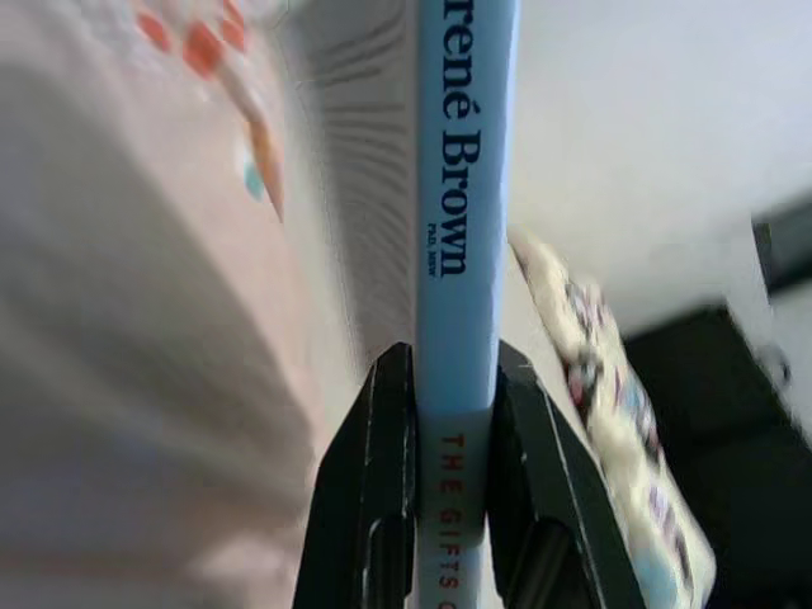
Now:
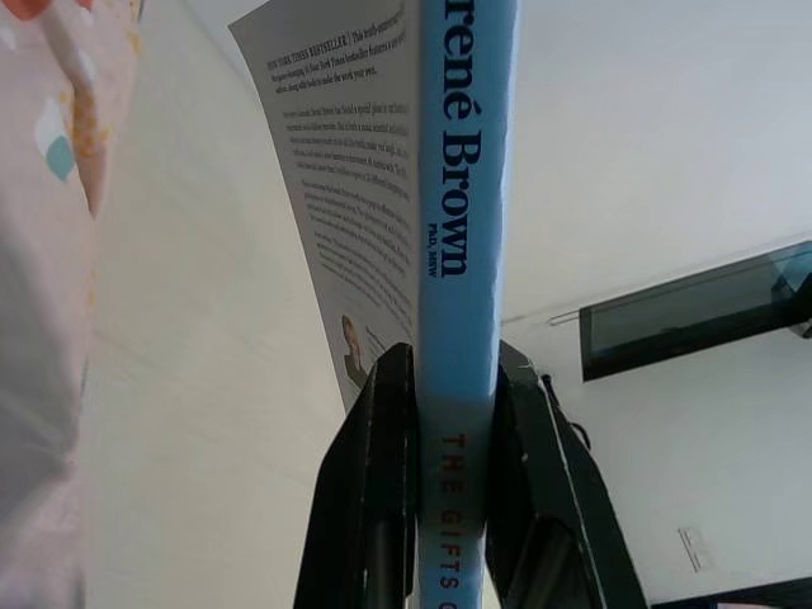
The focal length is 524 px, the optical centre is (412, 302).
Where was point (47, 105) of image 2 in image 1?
[236, 141]
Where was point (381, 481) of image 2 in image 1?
on the gripper
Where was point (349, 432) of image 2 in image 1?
on the gripper
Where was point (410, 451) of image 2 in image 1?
on the gripper
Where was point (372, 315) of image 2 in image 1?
hidden
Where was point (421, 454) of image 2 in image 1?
on the gripper
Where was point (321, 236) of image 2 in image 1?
hidden
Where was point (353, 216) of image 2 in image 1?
hidden
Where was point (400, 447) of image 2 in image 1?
on the gripper
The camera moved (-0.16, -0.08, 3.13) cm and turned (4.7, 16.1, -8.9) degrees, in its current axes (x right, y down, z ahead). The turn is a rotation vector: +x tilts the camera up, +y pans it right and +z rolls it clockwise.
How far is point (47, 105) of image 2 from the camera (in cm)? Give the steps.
Same point in image 1: (236, 141)
Lens distortion: small
Corrected for the turn = (236, 141) rotated by (-4.7, -16.1, 8.9) degrees = (87, 128)
Shift in x = 87 − 47 = 40 px
Pixels from centre = 87 − 412 = -325 px
Depth = (focal length × move right − pixels from centre × move ahead) / shift = (524 × (-0.16) − (-325) × 3.13) / 40 = (-83.84 − (-1017.25)) / 40 = 933.41 / 40 = 23.3 cm
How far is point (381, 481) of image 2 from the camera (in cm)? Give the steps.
Same point in image 1: it moves with the camera, so can't triangulate
Estimated depth ≈ 6.6 cm
